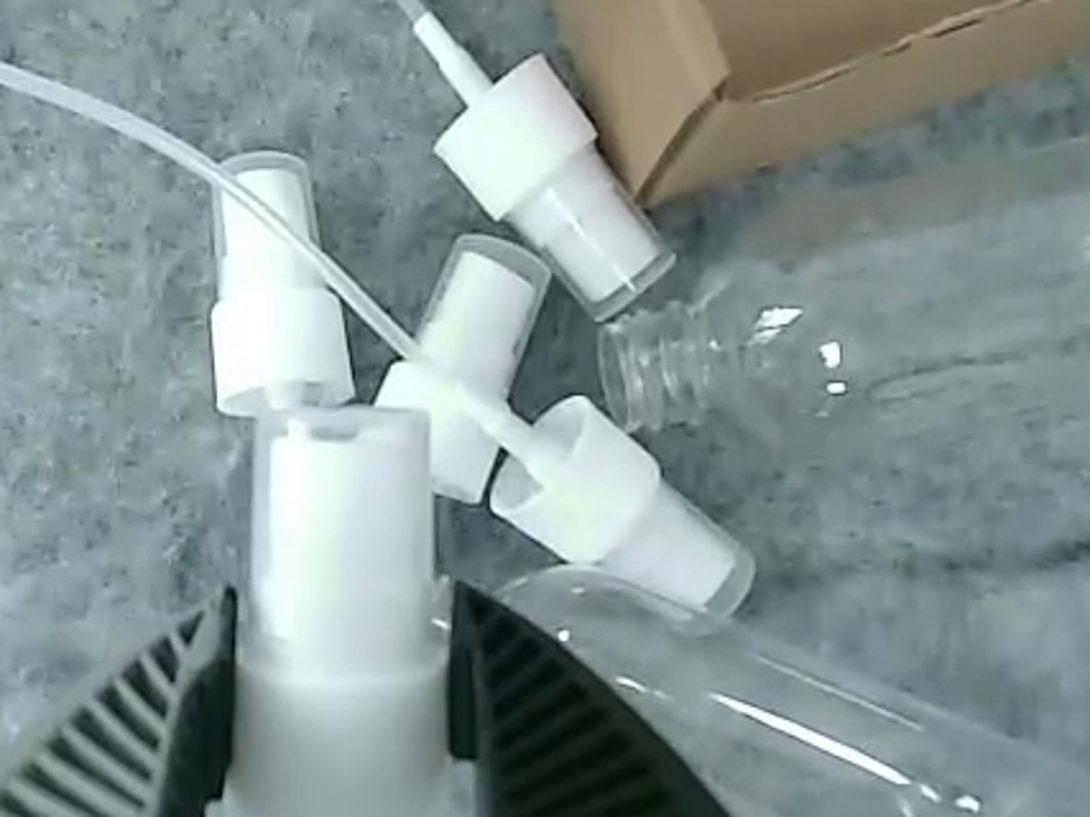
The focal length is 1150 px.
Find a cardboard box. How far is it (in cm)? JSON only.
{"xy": [744, 24], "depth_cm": 19.1}
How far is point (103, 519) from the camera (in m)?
0.19
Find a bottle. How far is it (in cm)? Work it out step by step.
Location: (989, 294)
Endpoints: (888, 186), (943, 433)
Apparent size = sqrt((943 - 888)^2 + (433 - 186)^2) = 253 px
Actual size ≈ 4.1 cm
Depth = focal length * actual size / apparent size = 1150 * 4.1 / 253 = 18.6 cm
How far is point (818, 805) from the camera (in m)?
0.19
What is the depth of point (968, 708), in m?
0.19
